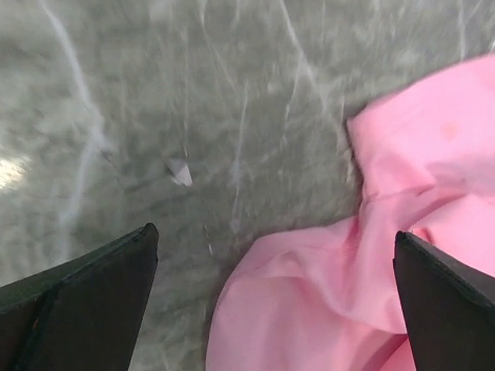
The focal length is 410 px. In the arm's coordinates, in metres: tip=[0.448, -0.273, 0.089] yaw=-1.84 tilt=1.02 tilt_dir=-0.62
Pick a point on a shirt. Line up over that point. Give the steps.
Shirt: at (376, 285)
Going straight down, the gripper lands at: (217, 229)
Error right in the picture: about 0.076 m
Error up in the picture: about -0.029 m
Picture right, in the arm's axes = (cos(yaw), sin(yaw)) = (cos(-1.84), sin(-1.84)) = (-0.266, -0.964)
Picture up, in the arm's axes = (-sin(yaw), cos(yaw)) = (0.964, -0.266)
Move = error right * picture right + error up * picture up = 0.076 * (-0.266, -0.964) + (-0.029) * (0.964, -0.266) = (-0.048, -0.066) m
Target = tip + move = (0.448, -0.273) + (-0.048, -0.066) = (0.400, -0.339) m
Length of the move = sqrt((-0.048)^2 + (-0.066)^2) = 0.082 m
Already lined up (within 0.02 m)? 0.082 >= 0.02, so no
